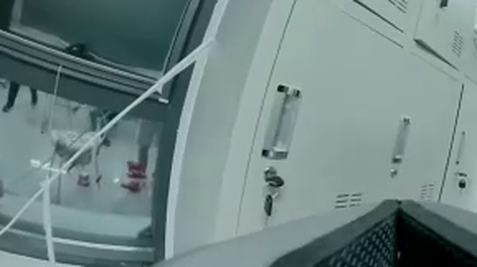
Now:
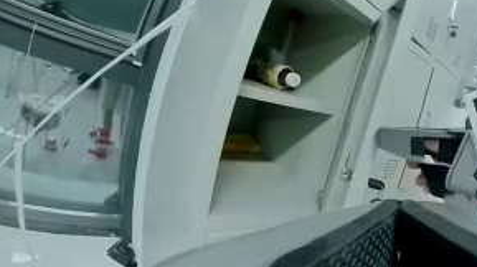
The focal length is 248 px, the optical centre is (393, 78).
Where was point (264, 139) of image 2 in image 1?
hidden
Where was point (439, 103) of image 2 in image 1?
[473, 119]
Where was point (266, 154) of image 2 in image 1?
hidden
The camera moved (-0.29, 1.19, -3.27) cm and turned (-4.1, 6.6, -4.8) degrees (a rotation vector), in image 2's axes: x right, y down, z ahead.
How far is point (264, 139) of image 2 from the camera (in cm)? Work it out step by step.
Match in image 1: hidden, so can't triangulate
Depth by eye ~ 68.6 cm
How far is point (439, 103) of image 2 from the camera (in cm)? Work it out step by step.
Match in image 1: (473, 119)
Lens distortion: small
Corrected for the turn = (473, 119) rotated by (4.1, -6.6, 4.8) degrees = (439, 105)
Shift in y = 105 - 103 = 2 px, too small to triangulate
Depth by eye ~ 92.6 cm
